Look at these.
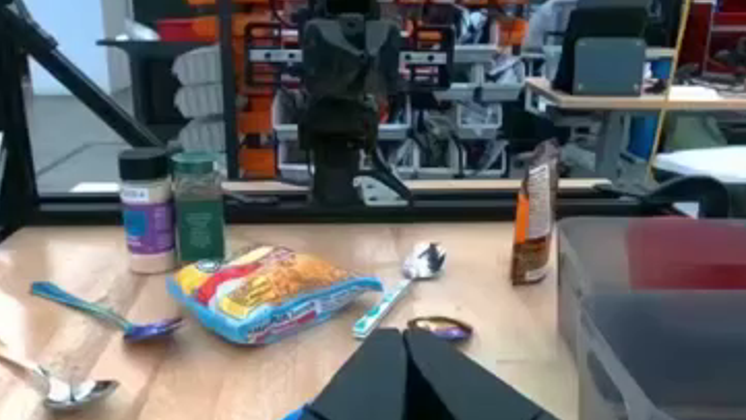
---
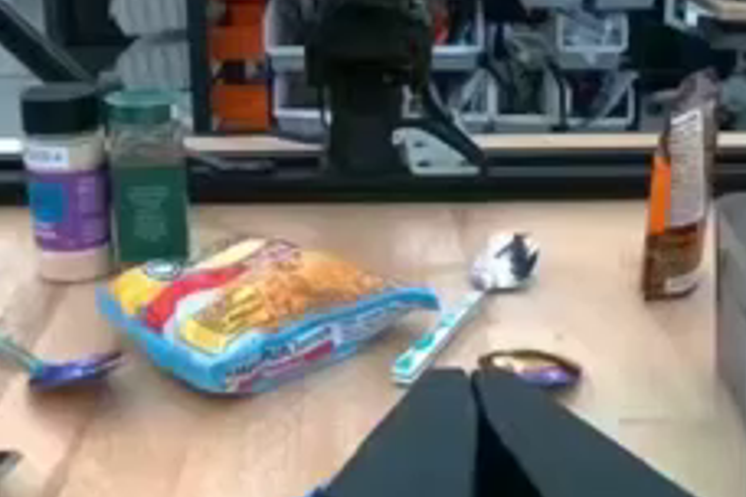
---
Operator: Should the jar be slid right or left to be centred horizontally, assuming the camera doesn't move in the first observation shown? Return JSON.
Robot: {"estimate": "right"}
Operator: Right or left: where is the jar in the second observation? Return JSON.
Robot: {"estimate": "left"}
